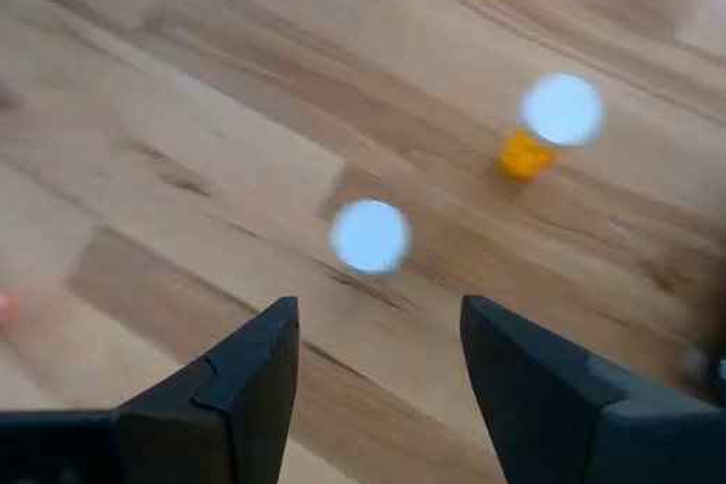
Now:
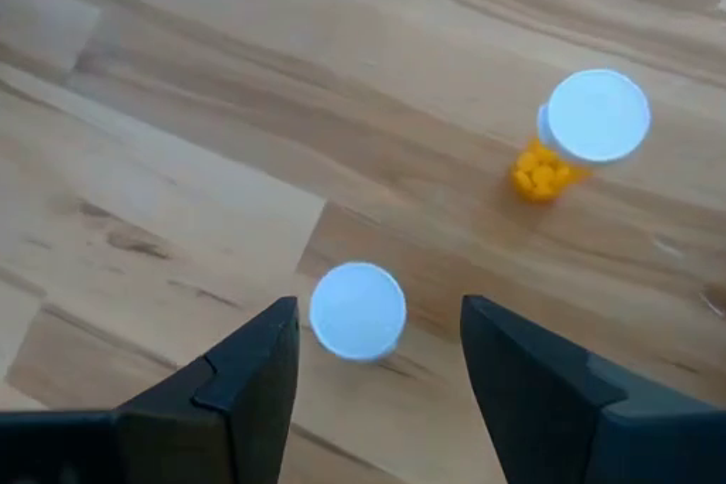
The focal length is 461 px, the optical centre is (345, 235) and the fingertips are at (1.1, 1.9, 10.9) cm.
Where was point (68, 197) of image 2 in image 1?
[128, 138]
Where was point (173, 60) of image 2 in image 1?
[227, 30]
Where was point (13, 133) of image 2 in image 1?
[86, 79]
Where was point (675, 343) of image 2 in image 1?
[614, 302]
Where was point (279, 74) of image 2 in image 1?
[316, 52]
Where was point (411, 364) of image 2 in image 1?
[406, 301]
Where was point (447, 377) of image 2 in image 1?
[433, 312]
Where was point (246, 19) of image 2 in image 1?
[293, 2]
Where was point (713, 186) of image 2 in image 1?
[657, 181]
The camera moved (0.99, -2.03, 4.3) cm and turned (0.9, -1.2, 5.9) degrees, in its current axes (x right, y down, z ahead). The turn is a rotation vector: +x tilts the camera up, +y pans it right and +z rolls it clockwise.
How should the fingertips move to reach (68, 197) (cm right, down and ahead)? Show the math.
In image 1: (128, 138)
Lens distortion: small
Without the rotation = (128, 138) rotated by (-0.9, 1.2, -5.9) degrees = (132, 168)
Parallax in x = 132 - 68 = 64 px
Pixels from centre = 132 - 345 = -213 px
Depth = (focal length × move right - pixels from centre × move ahead) / parallax = (461 × 0.99 - (-213) × 4.3) / 64 = (456.39 - (-915.9)) / 64 = 1372.29 / 64 = 21.4 cm
Right of the camera = (x - centre x) × depth / focal length = (68 - 345) × 21.4 / 461 = -12.9 cm
Down from the camera = (y - centre y) × depth / focal length = (197 - 235) × 21.4 / 461 = -1.8 cm
Offset = (right, down, depth) - fingertips = (-12.9, -1.8, 21.4) - (1.1, 1.9, 10.9) = (-14.0, -3.7, 10.5) cm
Between the fingers? no
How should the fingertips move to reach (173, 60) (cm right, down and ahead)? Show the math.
In image 1: (227, 30)
Lens distortion: small
Without the rotation = (227, 30) rotated by (-0.9, 1.2, -5.9) degrees = (218, 52)
Parallax in x = 218 - 173 = 45 px
Pixels from centre = 218 - 345 = -127 px
Depth = (focal length × move right - pixels from centre × move ahead) / parallax = (461 × 0.99 - (-127) × 4.3) / 45 = (456.39 - (-546.1)) / 45 = 1002.49 / 45 = 22.3 cm
Right of the camera = (x - centre x) × depth / focal length = (173 - 345) × 22.3 / 461 = -8.3 cm
Down from the camera = (y - centre y) × depth / focal length = (60 - 235) × 22.3 / 461 = -8.5 cm
Offset = (right, down, depth) - fingertips = (-8.3, -8.5, 22.3) - (1.1, 1.9, 10.9) = (-9.4, -10.4, 11.4) cm
Between the fingers? no
